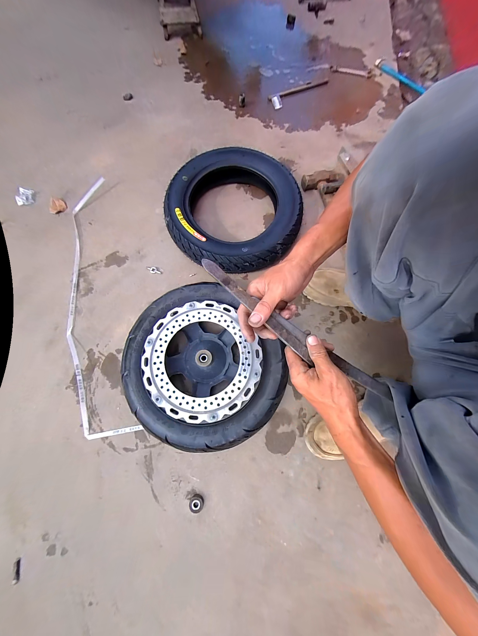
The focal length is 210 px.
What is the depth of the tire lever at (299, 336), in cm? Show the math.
Endpoints: (201, 263), (391, 399)
True span ≈ 35.8 cm
Span in the image = √((391 − 201)² + (399 − 263)²) = 234 px
Distance from the camera = focal length × true span / span in the image = 210 × 35.8 / 234 = 32.1 cm
